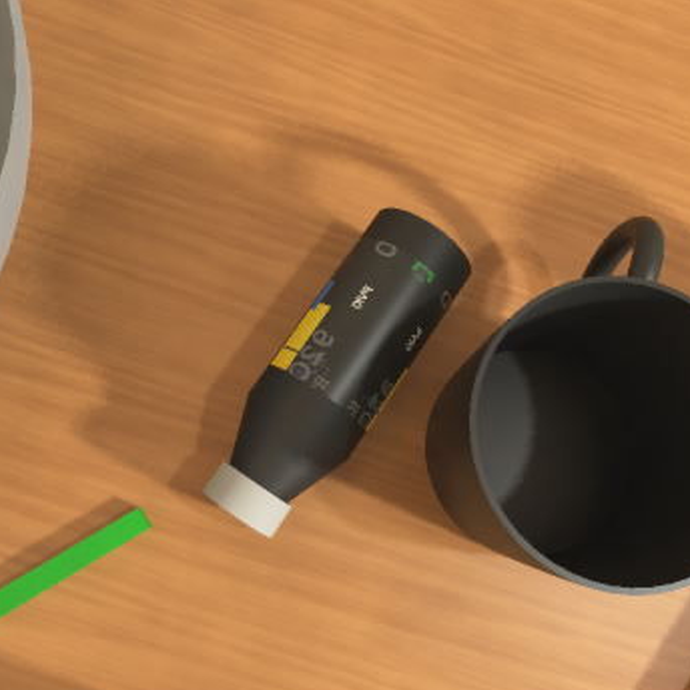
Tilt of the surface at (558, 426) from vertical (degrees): 90
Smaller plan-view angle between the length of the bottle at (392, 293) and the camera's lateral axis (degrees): 56
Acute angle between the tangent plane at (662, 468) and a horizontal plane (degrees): 88
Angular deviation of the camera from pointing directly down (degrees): 13
